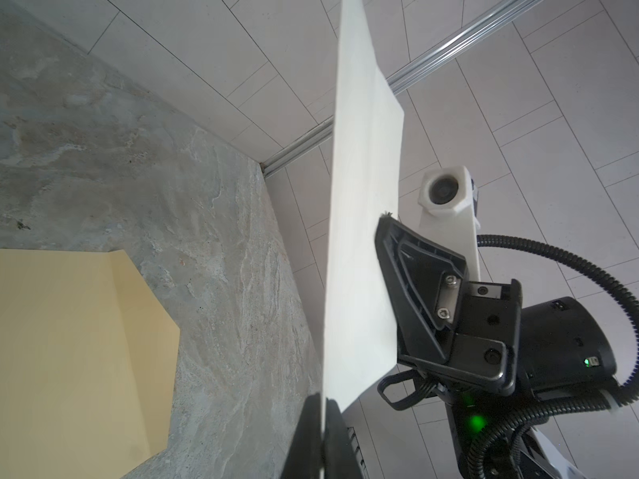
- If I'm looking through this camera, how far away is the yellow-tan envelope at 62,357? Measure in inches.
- Depth: 9.5 in.
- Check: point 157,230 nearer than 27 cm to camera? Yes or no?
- No
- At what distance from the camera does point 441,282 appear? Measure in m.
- It's 0.167 m away.
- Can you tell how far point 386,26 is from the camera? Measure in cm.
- It's about 57.9 cm away.
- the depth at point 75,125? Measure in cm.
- I'd estimate 34.9 cm.
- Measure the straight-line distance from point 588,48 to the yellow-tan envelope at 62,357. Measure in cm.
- Best guess: 96.6 cm.
